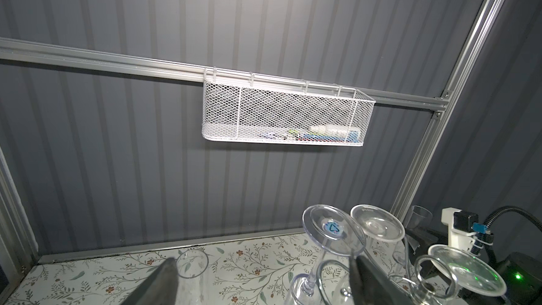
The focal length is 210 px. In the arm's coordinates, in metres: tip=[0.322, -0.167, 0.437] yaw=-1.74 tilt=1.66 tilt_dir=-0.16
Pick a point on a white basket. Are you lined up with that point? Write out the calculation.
White basket: pixel (250, 111)
Where the gripper would land if lowered straight down: below the picture
Offset right in the picture ≈ -0.022 m
Offset up in the picture ≈ 0.340 m
Picture right, in the arm's axes = (cos(yaw), sin(yaw)) = (cos(-1.74), sin(-1.74)) = (-0.168, -0.986)
Picture up, in the arm's axes = (-sin(yaw), cos(yaw)) = (0.986, -0.168)
Move = offset right × picture right + offset up × picture up = -0.022 × (-0.168, -0.986) + 0.340 × (0.986, -0.168) = (0.339, -0.035) m
Target = tip + move = (0.322, -0.167) + (0.339, -0.035) = (0.661, -0.202) m
Length of the move = √(0.339² + (-0.035)²) = 0.341 m
Lined up (within 0.02 m)? 0.341 ≥ 0.02, so no
